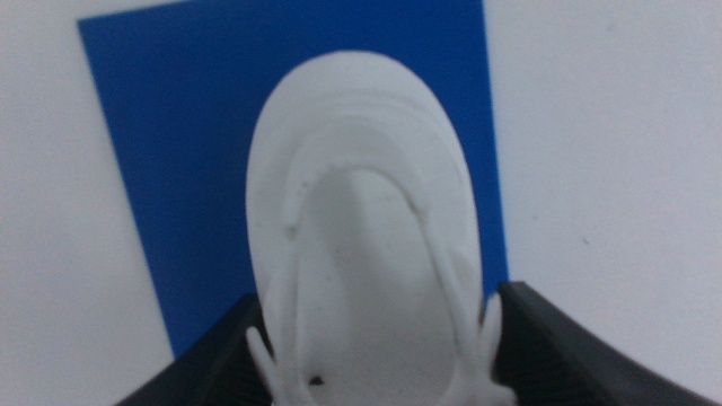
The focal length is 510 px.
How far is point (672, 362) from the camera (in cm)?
18.0
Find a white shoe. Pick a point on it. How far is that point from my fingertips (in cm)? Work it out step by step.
Where the fingertips would meet: pixel (382, 328), depth ≈ 11.9 cm
White shoe: pixel (362, 210), depth ≈ 12.3 cm
Ahead = object depth - fingertip depth = 12.3 - 11.9 = 0.4 cm
Right of the fingertips ≈ -0.5 cm
Down from the fingertips ≈ -2.7 cm
Straight-line distance = sqrt(ahead^2 + right^2 + down^2) = sqrt(0.4^2 + (-0.5)^2 + (-2.7)^2) = 2.8 cm
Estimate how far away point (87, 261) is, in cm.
17.3
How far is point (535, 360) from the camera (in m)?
0.094
